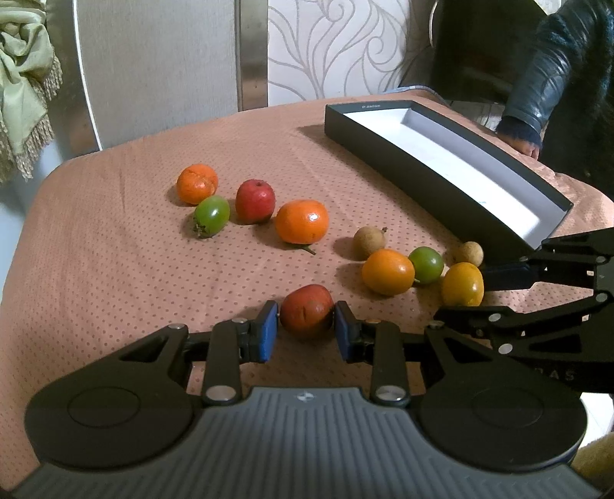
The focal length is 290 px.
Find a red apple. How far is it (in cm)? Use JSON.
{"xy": [254, 201], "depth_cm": 22.0}
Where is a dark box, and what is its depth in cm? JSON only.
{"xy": [489, 200], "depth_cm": 28.5}
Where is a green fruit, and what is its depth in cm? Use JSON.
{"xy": [212, 213], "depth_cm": 21.0}
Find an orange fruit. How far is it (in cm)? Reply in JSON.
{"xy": [197, 182], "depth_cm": 23.6}
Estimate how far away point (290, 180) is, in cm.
28.5
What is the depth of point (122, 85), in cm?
35.9
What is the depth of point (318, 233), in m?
0.205
